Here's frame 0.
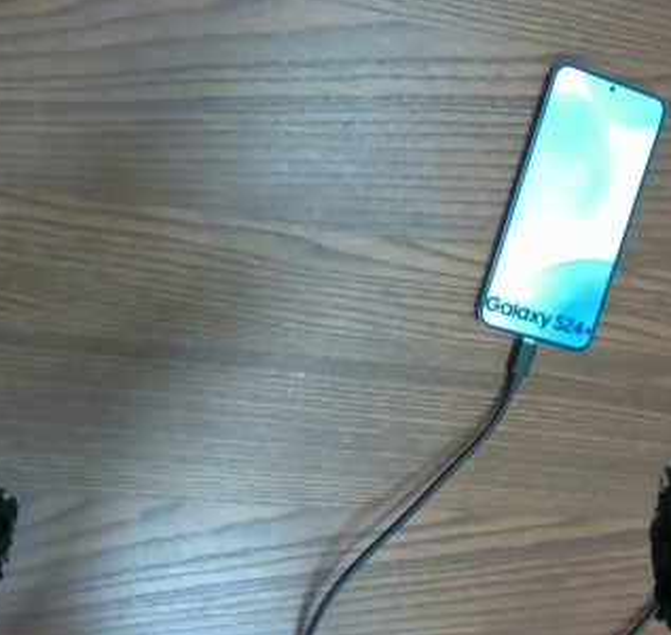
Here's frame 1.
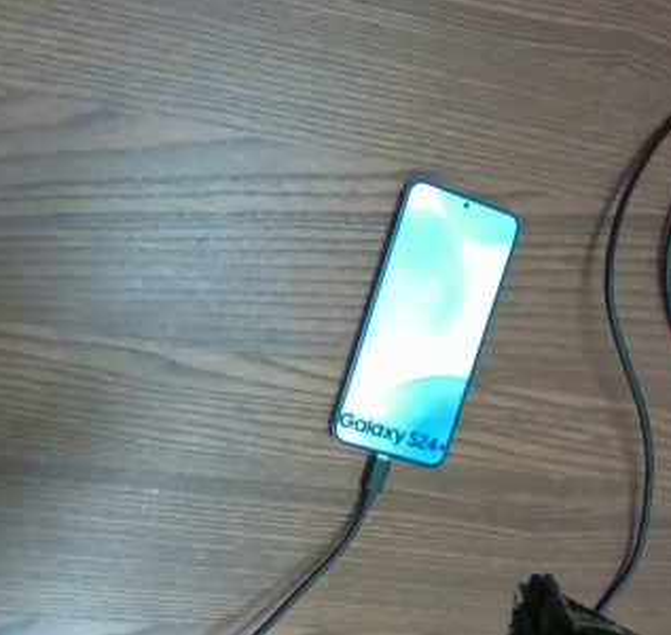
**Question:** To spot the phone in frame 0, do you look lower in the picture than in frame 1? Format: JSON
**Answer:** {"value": "no"}

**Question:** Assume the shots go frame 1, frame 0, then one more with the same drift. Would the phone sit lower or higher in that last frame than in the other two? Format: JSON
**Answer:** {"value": "higher"}

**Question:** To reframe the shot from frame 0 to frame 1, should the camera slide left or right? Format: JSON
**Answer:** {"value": "right"}

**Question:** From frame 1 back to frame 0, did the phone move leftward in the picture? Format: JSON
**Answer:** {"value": "no"}

